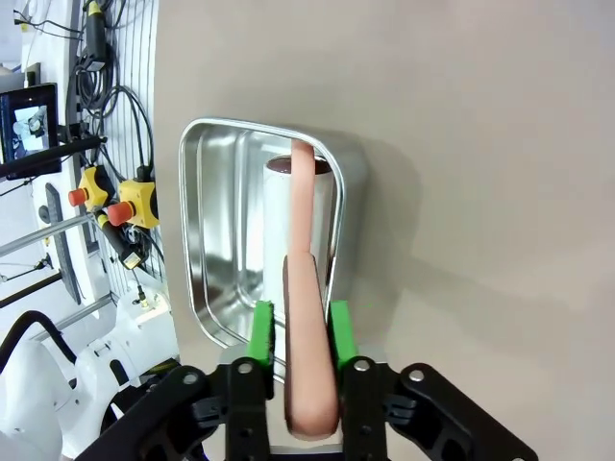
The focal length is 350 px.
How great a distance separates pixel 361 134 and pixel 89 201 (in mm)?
707

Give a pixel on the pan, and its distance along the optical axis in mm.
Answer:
(216,221), 280 mm

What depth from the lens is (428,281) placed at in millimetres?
223

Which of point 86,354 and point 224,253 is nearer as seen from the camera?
point 224,253

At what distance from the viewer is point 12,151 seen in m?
0.651

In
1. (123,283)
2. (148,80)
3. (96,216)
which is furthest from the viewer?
(123,283)

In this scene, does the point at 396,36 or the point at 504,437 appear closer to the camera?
the point at 504,437

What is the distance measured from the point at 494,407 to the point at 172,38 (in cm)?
42.3

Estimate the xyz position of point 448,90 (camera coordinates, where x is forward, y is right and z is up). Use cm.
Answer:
(17.6, 8.0, 8.3)

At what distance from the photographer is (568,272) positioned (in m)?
0.168

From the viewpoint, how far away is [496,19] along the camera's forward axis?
0.145 meters

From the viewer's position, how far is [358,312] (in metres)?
0.262

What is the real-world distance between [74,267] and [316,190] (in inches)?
42.70

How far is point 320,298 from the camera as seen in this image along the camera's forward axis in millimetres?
142

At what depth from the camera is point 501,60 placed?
15.3 cm

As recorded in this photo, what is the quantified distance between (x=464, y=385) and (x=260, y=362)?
197 mm

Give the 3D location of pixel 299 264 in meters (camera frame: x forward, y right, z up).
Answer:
(0.162, -0.004, -0.013)

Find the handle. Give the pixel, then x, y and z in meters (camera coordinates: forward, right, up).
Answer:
(309,376), at (0.106, 0.000, -0.045)

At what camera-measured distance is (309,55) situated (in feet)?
0.702
